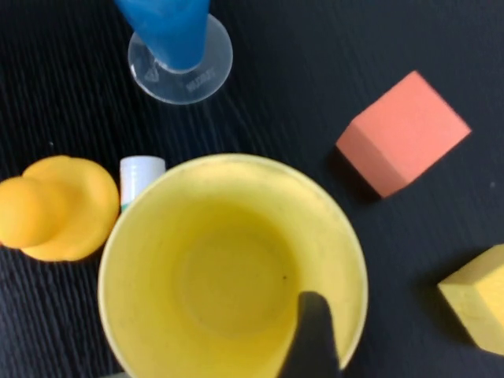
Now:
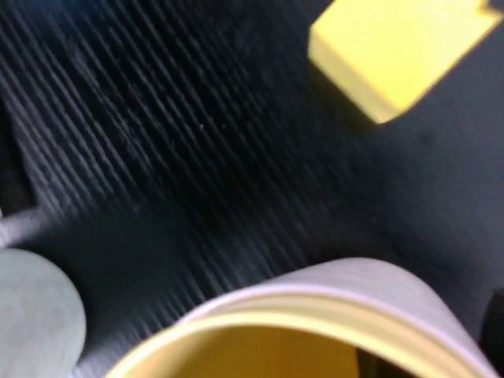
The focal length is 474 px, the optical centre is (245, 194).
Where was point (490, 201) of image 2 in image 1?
out of view
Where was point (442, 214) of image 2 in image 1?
out of view
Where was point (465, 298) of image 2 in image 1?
out of view
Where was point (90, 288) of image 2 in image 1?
out of view
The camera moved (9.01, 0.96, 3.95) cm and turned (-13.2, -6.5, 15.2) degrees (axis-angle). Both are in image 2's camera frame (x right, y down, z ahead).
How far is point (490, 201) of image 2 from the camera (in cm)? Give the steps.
Match in image 1: out of view, so can't triangulate
Estimated depth ≈ 19.2 cm
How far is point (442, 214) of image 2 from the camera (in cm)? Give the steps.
Match in image 1: out of view, so can't triangulate
Estimated depth ≈ 19.2 cm
